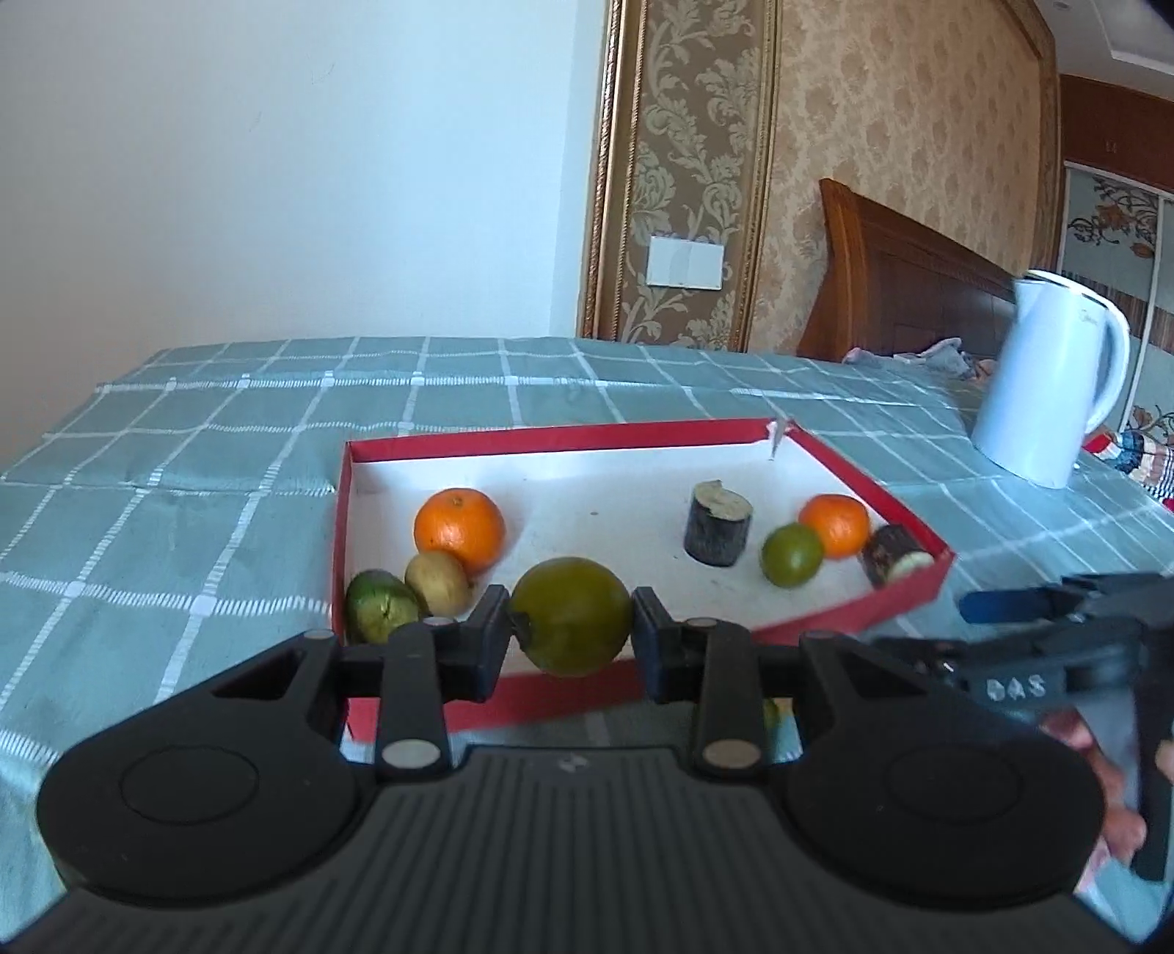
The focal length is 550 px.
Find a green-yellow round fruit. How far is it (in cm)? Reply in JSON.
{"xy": [571, 615], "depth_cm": 13.2}
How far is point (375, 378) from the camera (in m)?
0.504
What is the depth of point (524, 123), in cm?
78.5
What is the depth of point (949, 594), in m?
0.271
